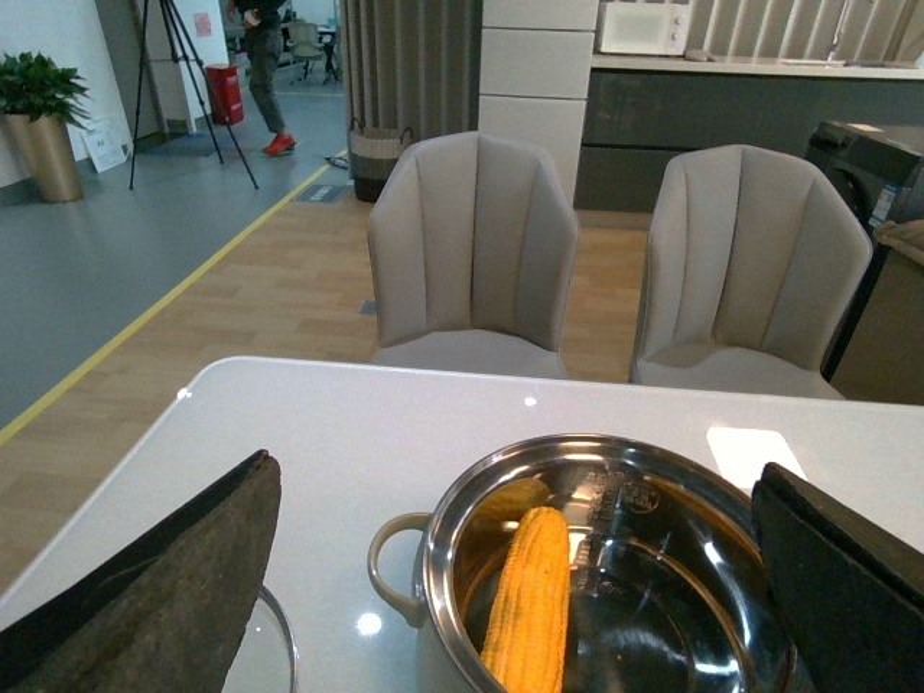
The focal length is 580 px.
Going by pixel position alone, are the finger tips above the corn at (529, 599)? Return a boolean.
true
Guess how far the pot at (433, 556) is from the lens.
around 36.3 centimetres
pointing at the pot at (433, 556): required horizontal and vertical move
left by 2.6 centimetres / down by 22.2 centimetres
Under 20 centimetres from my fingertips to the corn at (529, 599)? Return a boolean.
false
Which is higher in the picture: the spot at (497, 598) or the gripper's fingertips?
the gripper's fingertips
